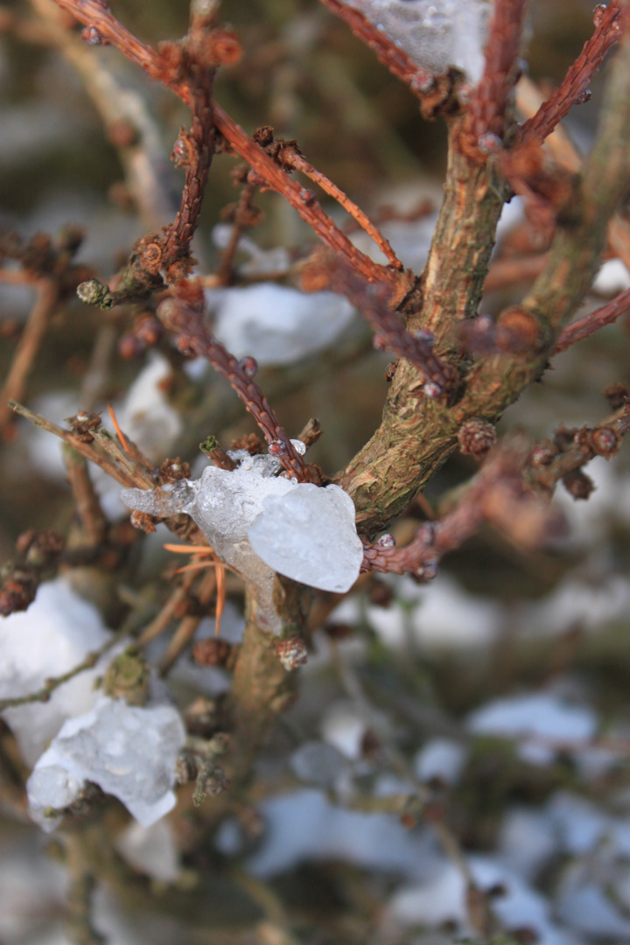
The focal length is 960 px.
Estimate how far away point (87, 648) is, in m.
0.258
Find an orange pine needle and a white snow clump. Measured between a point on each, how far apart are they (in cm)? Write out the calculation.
Orange pine needle: at (219, 598), depth: about 21.8 cm
White snow clump: at (265, 524), depth: about 17.9 cm
Difference in the image plane: about 2.2 cm
Depth difference = 21.8 - 17.9 = 3.9 cm
Distance = sqrt(difference in the image plane^2 + depth difference^2) = sqrt(2.2^2 + 3.9^2) = 4.5 cm
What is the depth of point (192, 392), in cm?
30.5
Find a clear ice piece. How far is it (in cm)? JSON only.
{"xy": [111, 760], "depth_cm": 23.3}
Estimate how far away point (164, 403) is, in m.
0.311
